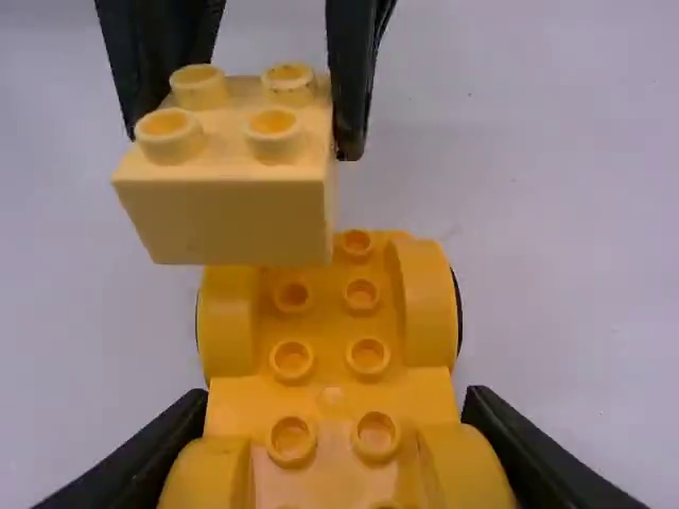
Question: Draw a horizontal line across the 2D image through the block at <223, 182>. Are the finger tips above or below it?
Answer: The finger tips appear below the block at <223, 182> in the 2D image.

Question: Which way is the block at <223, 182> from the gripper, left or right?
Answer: From the hand's current position, the block at <223, 182> is to the left.

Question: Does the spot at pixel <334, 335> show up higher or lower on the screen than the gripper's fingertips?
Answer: The spot at pixel <334, 335> is higher in the image.

